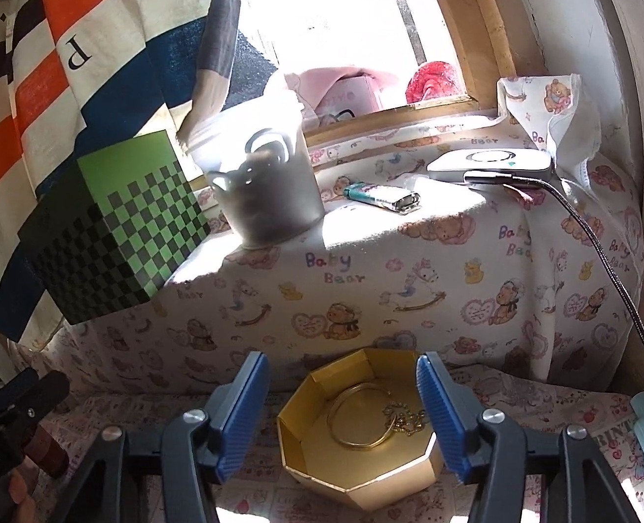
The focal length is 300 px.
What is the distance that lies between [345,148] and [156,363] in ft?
1.001

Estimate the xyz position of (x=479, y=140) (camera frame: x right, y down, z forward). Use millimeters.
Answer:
(149, -120, 246)

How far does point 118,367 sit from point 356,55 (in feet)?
1.644

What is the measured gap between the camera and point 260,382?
0.101 m

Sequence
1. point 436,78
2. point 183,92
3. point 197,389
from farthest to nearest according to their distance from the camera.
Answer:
point 436,78 > point 197,389 > point 183,92

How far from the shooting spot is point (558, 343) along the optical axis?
8.10 inches

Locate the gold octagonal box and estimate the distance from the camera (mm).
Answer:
(361, 440), 196 mm

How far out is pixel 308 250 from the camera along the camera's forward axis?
200 millimetres

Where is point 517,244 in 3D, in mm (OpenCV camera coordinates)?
(133, -14, 176)

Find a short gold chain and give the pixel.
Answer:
(408,423)

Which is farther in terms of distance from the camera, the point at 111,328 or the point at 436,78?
the point at 436,78

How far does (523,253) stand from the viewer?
177mm

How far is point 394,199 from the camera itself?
19.7 centimetres

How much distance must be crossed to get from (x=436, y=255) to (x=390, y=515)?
0.566ft

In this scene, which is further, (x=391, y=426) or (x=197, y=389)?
(x=197, y=389)

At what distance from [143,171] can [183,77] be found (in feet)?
0.310

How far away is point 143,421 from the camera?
27.9cm

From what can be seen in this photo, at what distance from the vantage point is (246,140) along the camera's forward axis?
184mm

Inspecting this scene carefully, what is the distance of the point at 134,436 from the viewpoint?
6.5 cm
